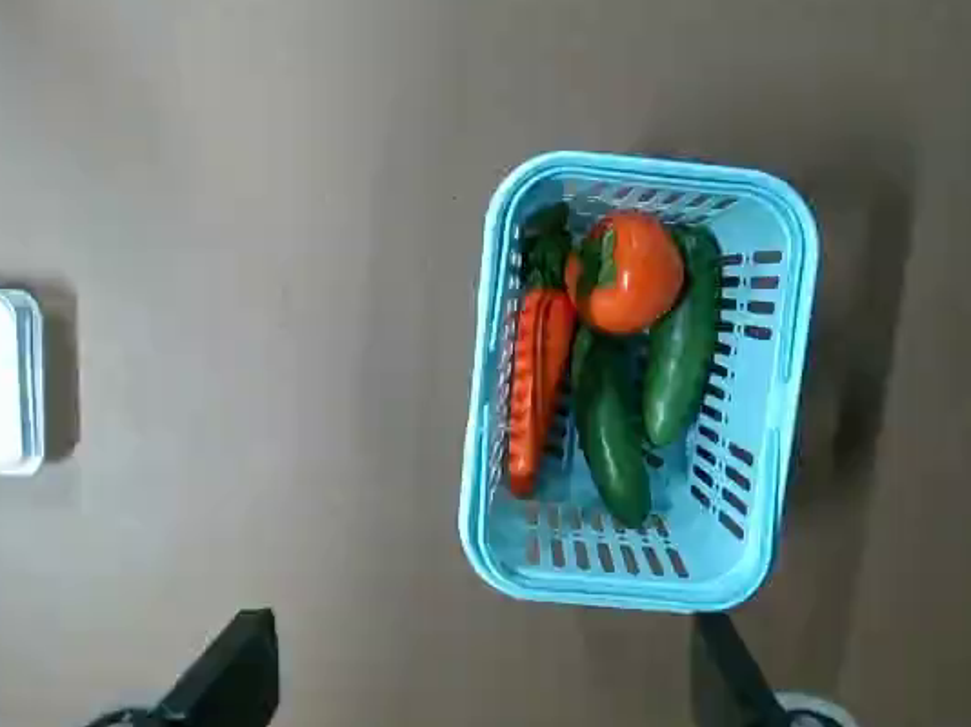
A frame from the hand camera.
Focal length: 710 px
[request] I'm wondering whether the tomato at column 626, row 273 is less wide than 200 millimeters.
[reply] yes
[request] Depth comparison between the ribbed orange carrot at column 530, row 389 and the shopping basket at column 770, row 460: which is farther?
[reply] The ribbed orange carrot sits farther back.
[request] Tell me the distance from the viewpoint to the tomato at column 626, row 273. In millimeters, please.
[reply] I'd estimate 484 millimeters.
